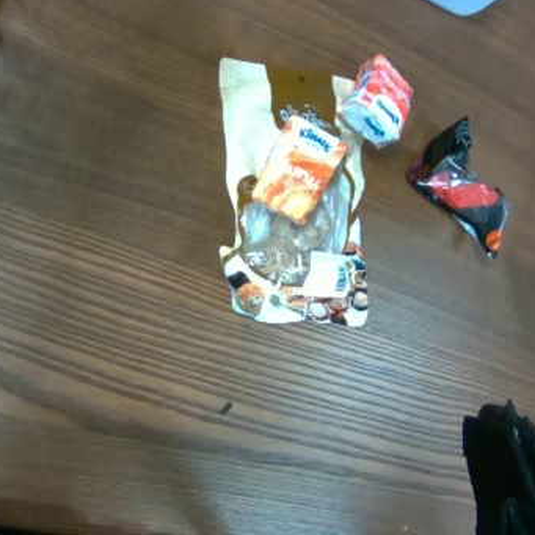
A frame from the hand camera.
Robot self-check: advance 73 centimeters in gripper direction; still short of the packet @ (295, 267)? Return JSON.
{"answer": false}
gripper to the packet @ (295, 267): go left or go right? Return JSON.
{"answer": "right"}
